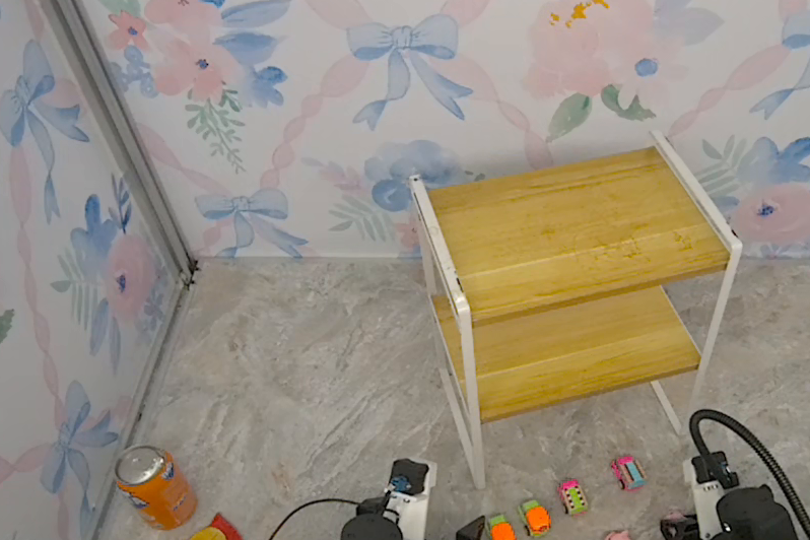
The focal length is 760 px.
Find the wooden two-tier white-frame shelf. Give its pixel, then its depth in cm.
(548, 286), 74.8 cm
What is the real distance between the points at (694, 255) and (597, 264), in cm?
10.2
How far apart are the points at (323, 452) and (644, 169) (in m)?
0.547
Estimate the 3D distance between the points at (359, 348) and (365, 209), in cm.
22.6
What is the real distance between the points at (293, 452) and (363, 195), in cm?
40.8
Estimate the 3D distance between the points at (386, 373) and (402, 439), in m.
0.115
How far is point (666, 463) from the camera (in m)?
0.998
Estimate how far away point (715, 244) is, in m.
0.787
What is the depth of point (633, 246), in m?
0.782
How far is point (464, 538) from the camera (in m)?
0.795
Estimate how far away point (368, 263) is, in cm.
122.6
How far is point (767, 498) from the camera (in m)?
0.738
